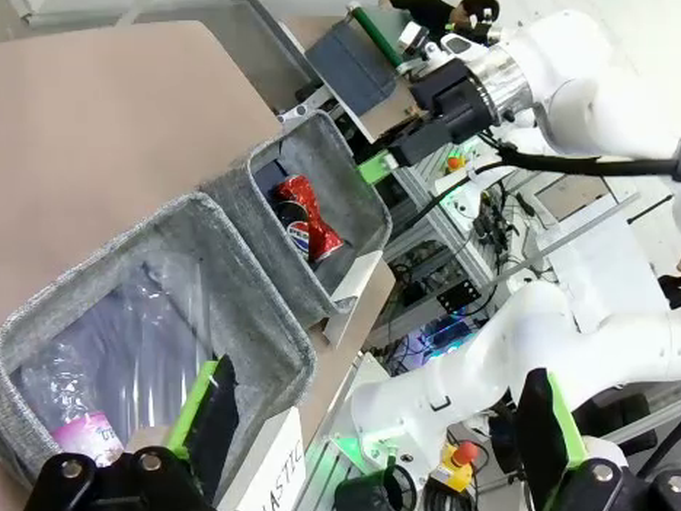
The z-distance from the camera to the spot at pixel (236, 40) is 288.7 centimeters.
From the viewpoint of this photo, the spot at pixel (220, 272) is 53.1 centimeters away.
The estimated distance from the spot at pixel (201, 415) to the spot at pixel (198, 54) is 81.9 centimeters.
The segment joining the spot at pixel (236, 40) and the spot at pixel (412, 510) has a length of 280.1 centimeters.
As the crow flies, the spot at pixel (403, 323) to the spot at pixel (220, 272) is 170.8 centimeters.
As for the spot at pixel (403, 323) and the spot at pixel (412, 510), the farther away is the spot at pixel (403, 323).
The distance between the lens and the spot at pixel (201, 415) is 12.2 centimeters.
